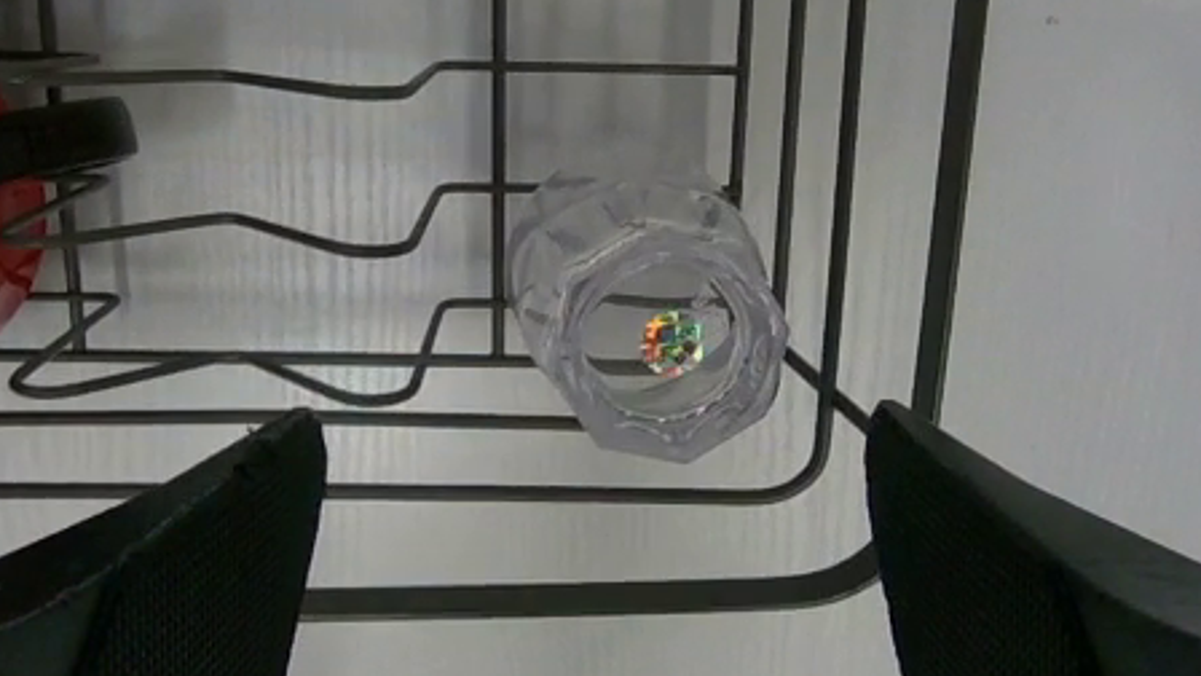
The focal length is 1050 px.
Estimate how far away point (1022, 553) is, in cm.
9.0
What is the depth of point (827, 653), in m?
0.33
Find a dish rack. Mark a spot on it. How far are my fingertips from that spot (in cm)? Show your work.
Where the fingertips would meet: at (584, 428), depth ≈ 14.9 cm
Dish rack: at (54, 71), depth ≈ 27.1 cm
Forward = object depth − fingertip depth = 27.1 − 14.9 = 12.2 cm
Right of the fingertips ≈ -13.9 cm
Down from the fingertips ≈ -7.7 cm
Distance = √(forward² + right² + down²) = √(12.2² + (-13.9)² + (-7.7)²) = 20.0 cm
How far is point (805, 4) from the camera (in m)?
0.28
